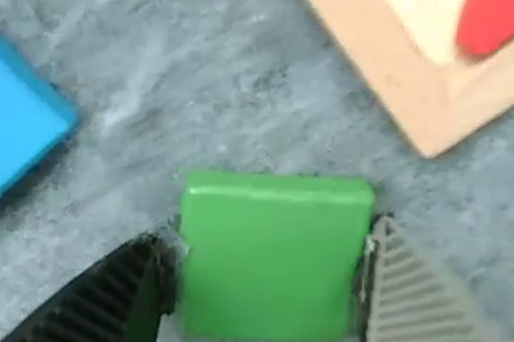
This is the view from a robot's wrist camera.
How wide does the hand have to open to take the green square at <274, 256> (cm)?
approximately 3.4 centimetres

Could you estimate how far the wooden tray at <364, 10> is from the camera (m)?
approximately 0.091 metres

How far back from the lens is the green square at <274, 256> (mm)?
approximately 113 millimetres

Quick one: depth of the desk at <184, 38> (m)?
approximately 0.101 metres

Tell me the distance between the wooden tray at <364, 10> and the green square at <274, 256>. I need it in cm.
approximately 4.9 centimetres

